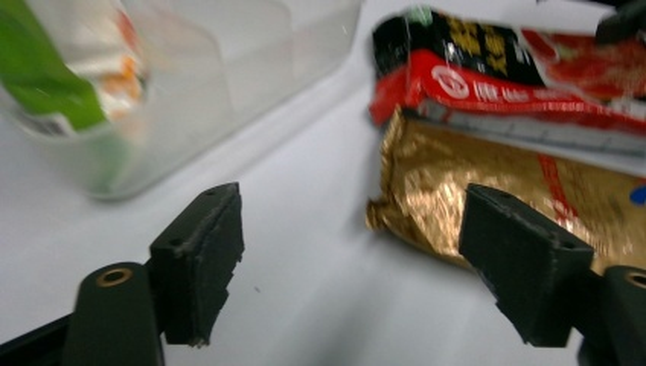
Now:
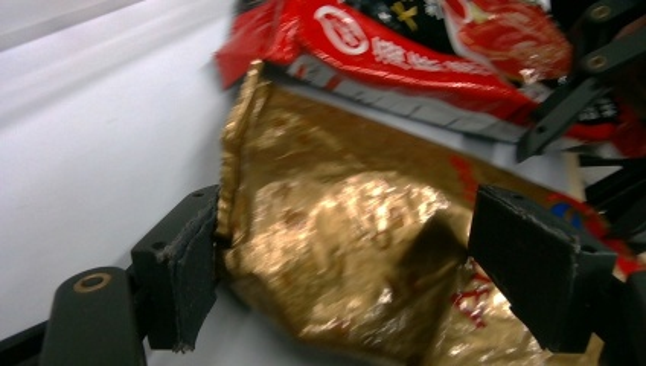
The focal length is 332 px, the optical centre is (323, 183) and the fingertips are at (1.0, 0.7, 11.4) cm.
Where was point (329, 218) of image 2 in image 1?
[447, 190]
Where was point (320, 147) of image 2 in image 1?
[439, 152]
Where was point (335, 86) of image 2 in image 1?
[449, 118]
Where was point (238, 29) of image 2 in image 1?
[379, 89]
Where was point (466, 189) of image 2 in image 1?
[546, 176]
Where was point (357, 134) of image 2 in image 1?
[463, 144]
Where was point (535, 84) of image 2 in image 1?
[625, 99]
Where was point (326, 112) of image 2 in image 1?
[443, 133]
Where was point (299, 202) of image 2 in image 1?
[428, 182]
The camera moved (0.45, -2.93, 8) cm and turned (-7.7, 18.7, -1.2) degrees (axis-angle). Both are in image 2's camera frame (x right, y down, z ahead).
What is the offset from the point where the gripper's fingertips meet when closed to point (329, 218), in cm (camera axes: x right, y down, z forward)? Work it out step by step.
Match in image 1: (447, 190)
Lens distortion: small
With the camera's turn undone = (447, 190) rotated by (7.7, -18.7, 1.2) degrees = (334, 147)
Shift in y = 147 - 218 = -71 px
Pixels from centre = 147 - 183 = -36 px
Depth = (focal length · move down - pixels from centre · move ahead) / shift = (332 · (-2.93) - (-36) · 8) / (-71) = (-972.76 - (-288)) / (-71) = -684.76 / (-71) = 9.6 cm
Right of the camera = (x - centre x) · depth / focal length = (329 - 323) · 9.6 / 332 = 0.2 cm
Down from the camera = (y - centre y) · depth / focal length = (218 - 183) · 9.6 / 332 = 1.0 cm
Offset = (right, down, depth) - fingertips = (0.2, 1.0, 9.6) - (1.0, 0.7, 11.4) = (-0.8, 0.3, -1.8) cm
Is that point where the fingertips would close? yes
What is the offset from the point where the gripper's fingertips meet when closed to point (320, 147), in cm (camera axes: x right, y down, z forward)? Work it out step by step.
Match in image 1: (439, 152)
Lens distortion: small
With the camera's turn undone = (439, 152) rotated by (7.7, -18.7, 1.2) degrees = (328, 110)
Shift in y = 110 - 147 = -37 px
Pixels from centre = 110 - 183 = -73 px
Depth = (focal length · move down - pixels from centre · move ahead) / shift = (332 · (-2.93) - (-73) · 8) / (-37) = (-972.76 - (-584)) / (-37) = -388.76 / (-37) = 10.5 cm
Right of the camera = (x - centre x) · depth / focal length = (320 - 323) · 10.5 / 332 = -0.1 cm
Down from the camera = (y - centre y) · depth / focal length = (147 - 183) · 10.5 / 332 = -1.1 cm
Offset = (right, down, depth) - fingertips = (-0.1, -1.1, 10.5) - (1.0, 0.7, 11.4) = (-1.1, -1.8, -0.9) cm
Is that point where the fingertips would close? no
